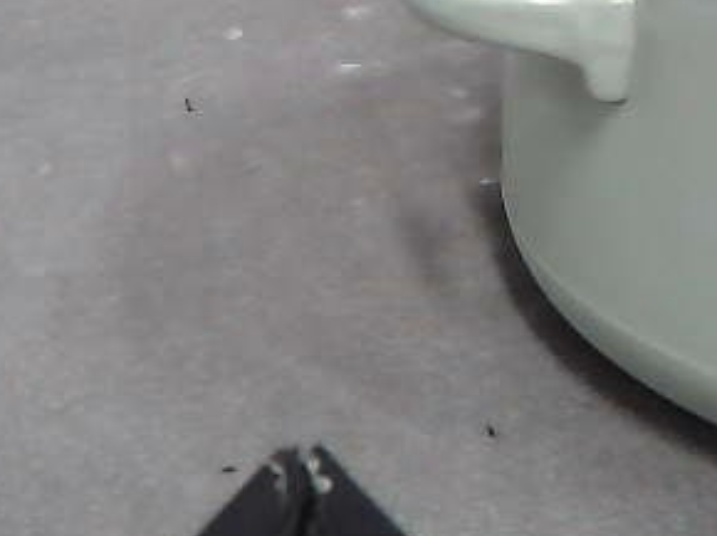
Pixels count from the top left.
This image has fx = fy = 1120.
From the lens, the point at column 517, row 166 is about 32 cm away.
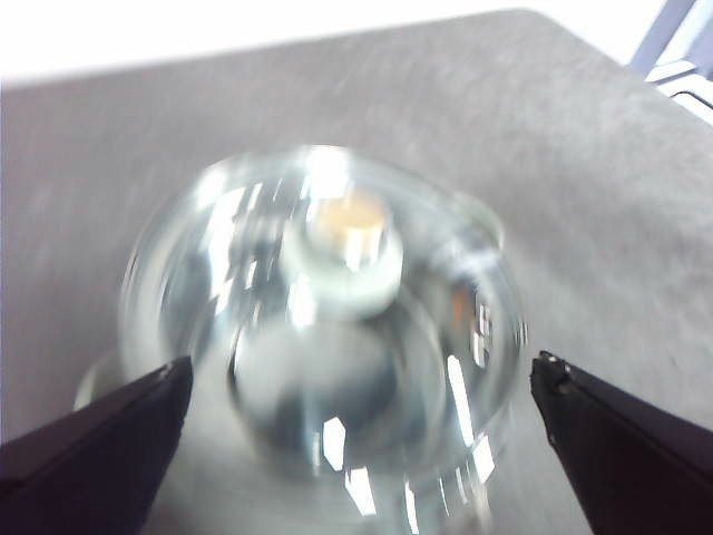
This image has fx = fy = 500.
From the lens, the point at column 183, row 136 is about 59 cm away.
